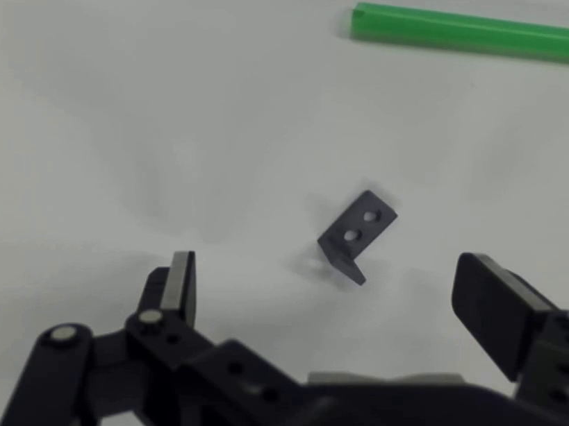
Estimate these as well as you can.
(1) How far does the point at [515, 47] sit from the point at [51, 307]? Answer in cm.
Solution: about 18.0 centimeters
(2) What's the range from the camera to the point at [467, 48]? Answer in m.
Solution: about 0.161 meters
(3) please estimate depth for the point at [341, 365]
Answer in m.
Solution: about 0.206 meters
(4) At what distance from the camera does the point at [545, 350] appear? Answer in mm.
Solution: about 103 millimeters
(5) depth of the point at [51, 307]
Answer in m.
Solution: about 0.162 meters
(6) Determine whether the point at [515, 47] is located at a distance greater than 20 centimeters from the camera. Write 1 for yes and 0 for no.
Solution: 0
